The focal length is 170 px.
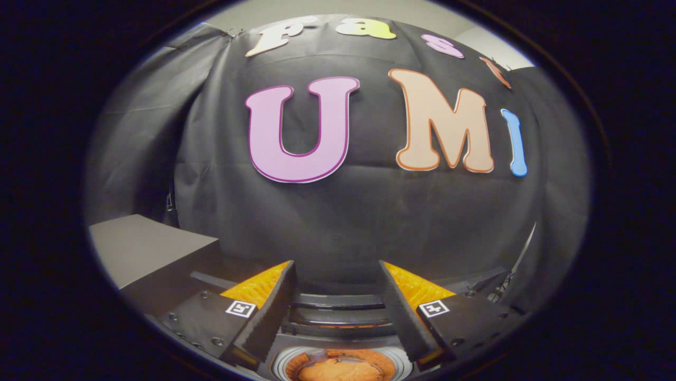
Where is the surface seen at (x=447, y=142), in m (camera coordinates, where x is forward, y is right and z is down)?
(0.324, 0.237, -0.143)

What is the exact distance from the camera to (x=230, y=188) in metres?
0.423

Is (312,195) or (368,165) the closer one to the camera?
(368,165)

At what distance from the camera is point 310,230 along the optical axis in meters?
0.419

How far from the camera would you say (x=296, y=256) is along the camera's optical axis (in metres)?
0.436

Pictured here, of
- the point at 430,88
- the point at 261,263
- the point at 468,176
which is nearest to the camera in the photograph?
the point at 430,88

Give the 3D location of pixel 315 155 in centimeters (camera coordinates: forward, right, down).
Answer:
(37.0, -6.0, -10.7)

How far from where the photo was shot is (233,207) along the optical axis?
0.432m

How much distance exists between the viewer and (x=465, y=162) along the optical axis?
0.339 meters

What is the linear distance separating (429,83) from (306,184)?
418 millimetres

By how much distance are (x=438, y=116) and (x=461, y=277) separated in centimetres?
55.9

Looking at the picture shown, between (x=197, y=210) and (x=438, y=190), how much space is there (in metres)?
0.680

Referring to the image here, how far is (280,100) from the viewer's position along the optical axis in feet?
1.138

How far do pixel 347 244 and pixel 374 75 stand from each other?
48.0 centimetres

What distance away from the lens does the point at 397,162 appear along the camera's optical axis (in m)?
0.354

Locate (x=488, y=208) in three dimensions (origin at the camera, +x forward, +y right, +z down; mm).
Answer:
(371, 428, 36)

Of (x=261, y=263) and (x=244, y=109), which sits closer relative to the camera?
(x=244, y=109)

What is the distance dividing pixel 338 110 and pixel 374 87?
108 millimetres

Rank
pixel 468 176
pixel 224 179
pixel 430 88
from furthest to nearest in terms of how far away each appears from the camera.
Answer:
pixel 224 179 → pixel 468 176 → pixel 430 88

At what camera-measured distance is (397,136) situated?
33.6 cm

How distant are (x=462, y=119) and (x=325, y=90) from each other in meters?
0.340

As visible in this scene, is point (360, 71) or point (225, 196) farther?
point (225, 196)

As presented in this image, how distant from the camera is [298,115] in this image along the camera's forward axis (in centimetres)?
35.6
